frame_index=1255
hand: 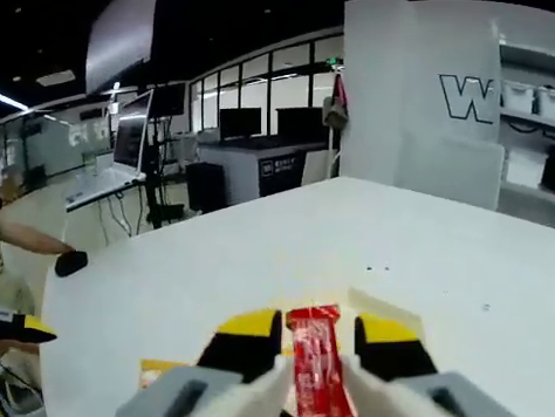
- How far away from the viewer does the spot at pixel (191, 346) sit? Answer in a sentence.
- The range from the camera to the spot at pixel (191, 346) is 276 mm.
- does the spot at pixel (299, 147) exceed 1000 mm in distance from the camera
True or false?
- True
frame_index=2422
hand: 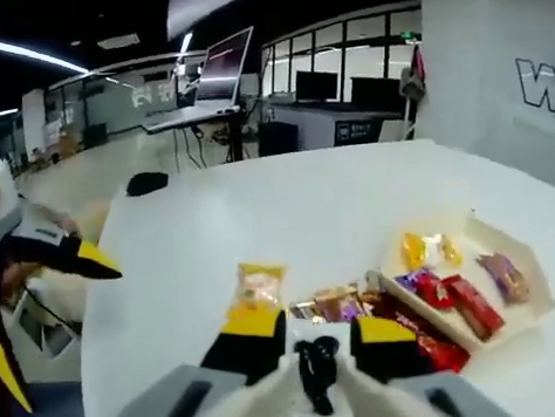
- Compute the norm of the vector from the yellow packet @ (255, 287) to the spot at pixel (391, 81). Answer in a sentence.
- The straight-line distance between the yellow packet @ (255, 287) and the spot at pixel (391, 81) is 3386 mm.
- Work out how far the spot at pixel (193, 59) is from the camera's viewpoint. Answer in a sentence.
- The estimated depth of the spot at pixel (193, 59) from the camera is 5336 mm.
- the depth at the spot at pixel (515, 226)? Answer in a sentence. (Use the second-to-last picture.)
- The camera sees the spot at pixel (515, 226) at a depth of 508 mm.
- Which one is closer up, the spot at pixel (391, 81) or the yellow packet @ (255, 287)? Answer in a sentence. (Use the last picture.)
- When the spot at pixel (391, 81) and the yellow packet @ (255, 287) are compared by distance to the camera, the closer is the yellow packet @ (255, 287).
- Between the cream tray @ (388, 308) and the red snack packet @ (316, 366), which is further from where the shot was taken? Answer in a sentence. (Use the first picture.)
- Of the red snack packet @ (316, 366) and the cream tray @ (388, 308), the camera is farther from the cream tray.
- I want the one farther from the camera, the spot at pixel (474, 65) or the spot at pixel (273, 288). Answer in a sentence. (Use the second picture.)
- Of the spot at pixel (474, 65) and the spot at pixel (273, 288), the camera is farther from the spot at pixel (474, 65).
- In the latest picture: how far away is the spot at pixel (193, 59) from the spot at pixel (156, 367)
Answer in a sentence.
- Taking depth into account, the spot at pixel (156, 367) and the spot at pixel (193, 59) are 6902 mm apart.
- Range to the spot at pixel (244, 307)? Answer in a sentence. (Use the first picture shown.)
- The image puts the spot at pixel (244, 307) at a depth of 352 mm.
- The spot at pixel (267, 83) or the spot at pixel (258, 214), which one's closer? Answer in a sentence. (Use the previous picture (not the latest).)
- Of the spot at pixel (258, 214) and the spot at pixel (267, 83), the lower depth value goes to the spot at pixel (258, 214).
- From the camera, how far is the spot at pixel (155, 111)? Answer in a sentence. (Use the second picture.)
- From where the picture was taken, the spot at pixel (155, 111) is about 5506 mm away.
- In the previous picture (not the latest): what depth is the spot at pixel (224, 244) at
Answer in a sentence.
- The distance from the camera to the spot at pixel (224, 244) is 542 mm.
